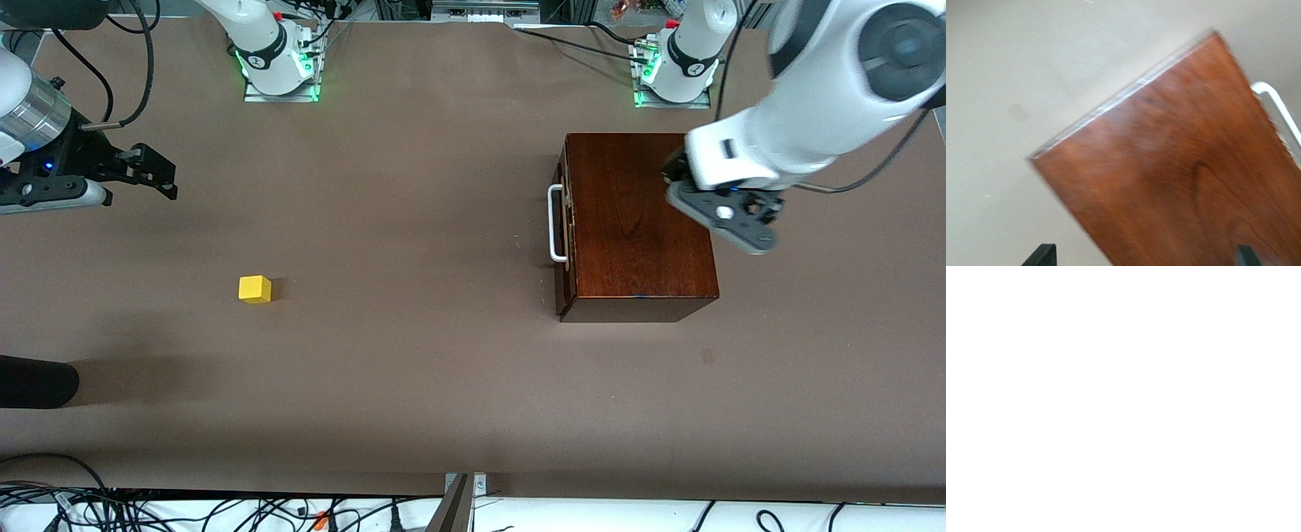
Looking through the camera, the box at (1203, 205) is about 36.4 cm away.
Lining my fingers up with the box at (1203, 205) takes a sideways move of 5.4 cm to the right.
